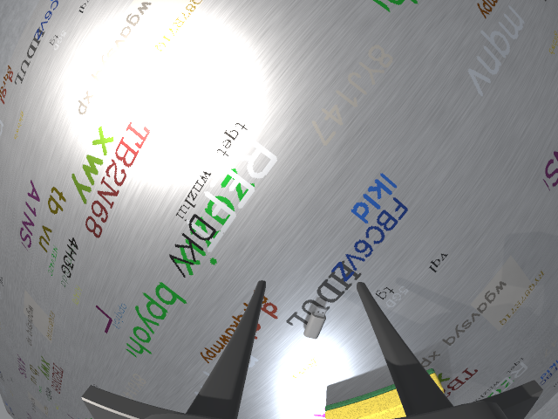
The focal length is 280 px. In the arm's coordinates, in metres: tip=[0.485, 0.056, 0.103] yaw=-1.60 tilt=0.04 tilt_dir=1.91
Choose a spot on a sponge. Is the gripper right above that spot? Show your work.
Sponge: at (373, 404)
Where the gripper would land: (310, 252)
Offset right in the image ≈ 0.066 m
Offset up in the image ≈ -0.147 m
Image right, in the arm's axes = (cos(yaw), sin(yaw)) = (cos(-1.60), sin(-1.60)) = (-0.029, -1.000)
Image up, in the arm's axes = (-sin(yaw), cos(yaw)) = (1.000, -0.029)
Move = offset right × image right + offset up × image up = 0.066 × (-0.029, -1.000) + (-0.147) × (1.000, -0.029) = (-0.149, -0.062) m
New position = tip + move = (0.485, 0.056) + (-0.149, -0.062) = (0.336, -0.006) m
Length of the move = √((-0.149)² + (-0.062)²) = 0.161 m
Lined up (within 0.02 m)? 0.161 ≥ 0.02, so no
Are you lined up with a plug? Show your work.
Plug: at (316, 323)
Where the gripper would land: (310, 252)
Offset right in the image ≈ 0.007 m
Offset up in the image ≈ -0.055 m
Image right, in the arm's axes = (cos(yaw), sin(yaw)) = (cos(-1.60), sin(-1.60)) = (-0.029, -1.000)
Image up, in the arm's axes = (-sin(yaw), cos(yaw)) = (1.000, -0.029)
Move = offset right × image right + offset up × image up = 0.007 × (-0.029, -1.000) + (-0.055) × (1.000, -0.029) = (-0.055, -0.005) m
New position = tip + move = (0.485, 0.056) + (-0.055, -0.005) = (0.430, 0.051) m
Length of the move = √((-0.055)² + (-0.005)²) = 0.055 m
Lined up (within 0.02 m)? 0.055 ≥ 0.02, so no
